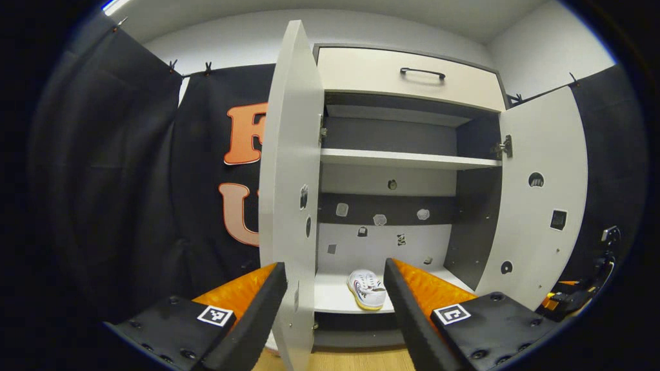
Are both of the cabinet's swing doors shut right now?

No, they're open.

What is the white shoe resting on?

It is resting on a white shelf at the bottom of the open cabinet.

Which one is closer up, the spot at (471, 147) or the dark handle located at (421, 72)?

dark handle located at (421, 72)

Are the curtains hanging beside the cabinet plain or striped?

Plain

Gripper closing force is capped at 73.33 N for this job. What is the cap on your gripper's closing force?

My gripper's closing force is capped at 73.33 N.

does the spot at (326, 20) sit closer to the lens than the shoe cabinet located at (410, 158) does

no

